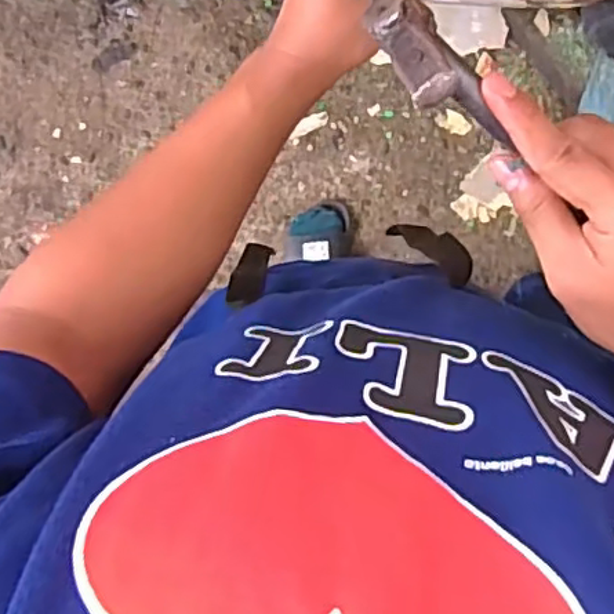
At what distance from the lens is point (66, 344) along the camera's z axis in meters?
0.372

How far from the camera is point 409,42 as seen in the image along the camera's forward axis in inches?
10.66

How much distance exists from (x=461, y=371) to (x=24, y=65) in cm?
121.3

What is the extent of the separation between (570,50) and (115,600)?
1.210 m

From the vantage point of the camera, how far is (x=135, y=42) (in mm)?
1297

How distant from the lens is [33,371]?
0.342 m

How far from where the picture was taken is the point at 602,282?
1.077 ft

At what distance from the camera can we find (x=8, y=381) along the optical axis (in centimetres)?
32.3

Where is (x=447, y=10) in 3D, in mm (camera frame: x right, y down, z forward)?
(235, -501, 1223)

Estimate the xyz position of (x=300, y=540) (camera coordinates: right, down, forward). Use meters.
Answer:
(-0.002, 0.060, 0.224)

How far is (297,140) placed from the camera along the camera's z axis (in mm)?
1318

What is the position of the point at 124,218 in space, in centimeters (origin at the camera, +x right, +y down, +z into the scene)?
(-9.3, -4.7, 38.7)

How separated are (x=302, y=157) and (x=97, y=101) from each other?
0.384 meters

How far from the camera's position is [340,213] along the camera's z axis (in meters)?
1.326

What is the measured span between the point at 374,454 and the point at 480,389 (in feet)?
0.230

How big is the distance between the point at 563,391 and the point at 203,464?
0.170 m

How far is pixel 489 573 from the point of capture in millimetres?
237

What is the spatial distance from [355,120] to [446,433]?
106.8cm
